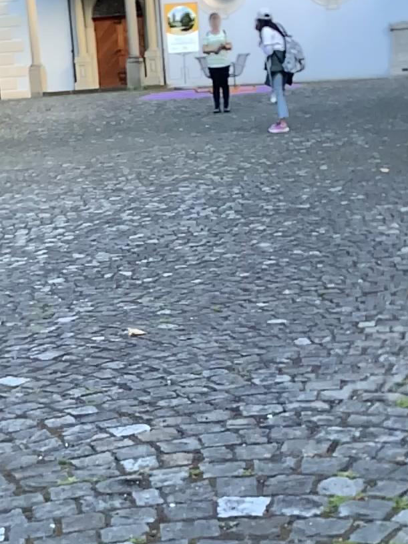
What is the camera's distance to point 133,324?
155 inches

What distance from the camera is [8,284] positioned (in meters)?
4.92

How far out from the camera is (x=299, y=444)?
237cm

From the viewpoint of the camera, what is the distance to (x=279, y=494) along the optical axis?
6.70 feet

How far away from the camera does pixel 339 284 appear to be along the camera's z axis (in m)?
4.42

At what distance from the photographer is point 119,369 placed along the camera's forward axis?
3255 mm
